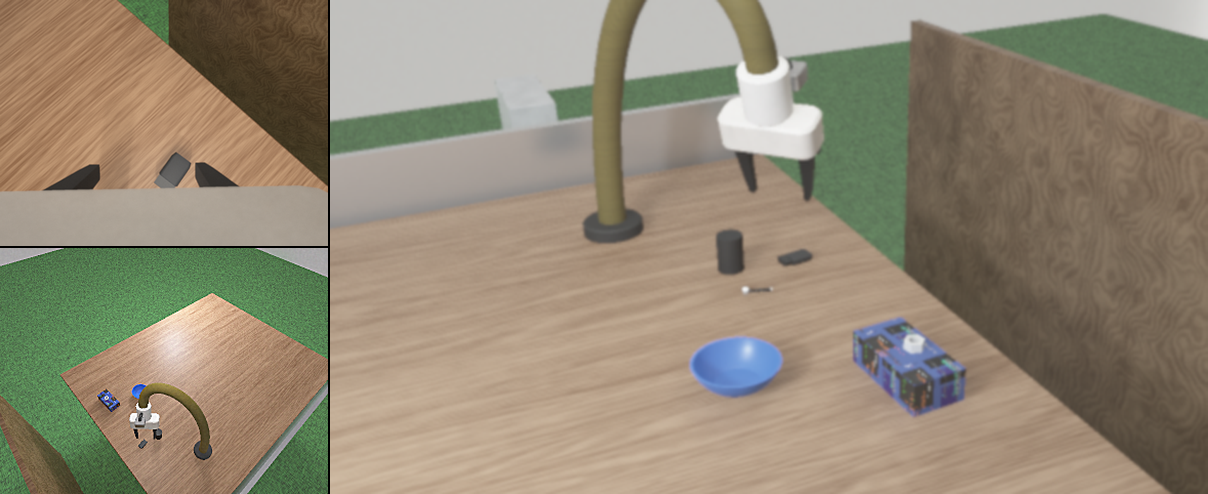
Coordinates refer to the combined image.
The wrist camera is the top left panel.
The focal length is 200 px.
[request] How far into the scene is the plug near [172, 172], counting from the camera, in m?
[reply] 0.227 m
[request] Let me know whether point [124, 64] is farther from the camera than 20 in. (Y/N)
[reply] N
